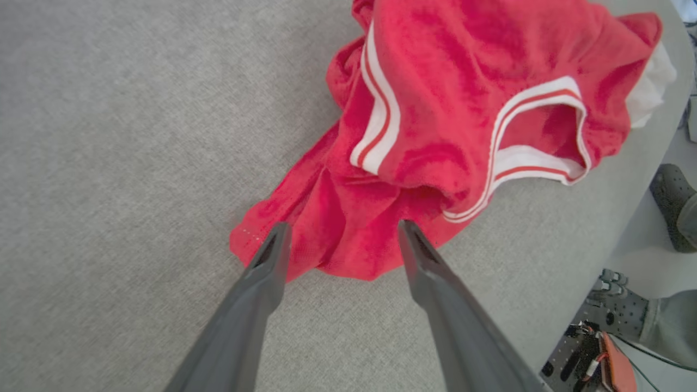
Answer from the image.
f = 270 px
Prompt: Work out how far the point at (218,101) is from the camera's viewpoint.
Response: approx. 0.148 m

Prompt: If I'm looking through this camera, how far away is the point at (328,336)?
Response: approx. 0.149 m

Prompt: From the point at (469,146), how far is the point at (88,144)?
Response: approx. 0.184 m

